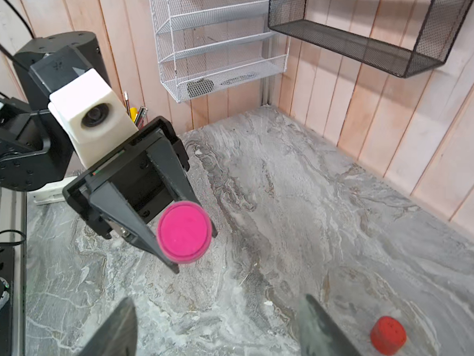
### A tool is carried from the lid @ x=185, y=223 straight over to the red cap @ x=388, y=333. Does it head right or left in the picture?
right

### Shifting the gripper to the camera's right: is that moving closer to the red cap @ x=388, y=333?
yes

### If y grows downward from the top of the photo, does the lid have a bigger y than the red cap @ x=388, y=333?
no

### If the arm drove the camera straight at either of the lid or the red cap @ x=388, y=333 at the same speed, which would leave less time to stop before impact?
the lid

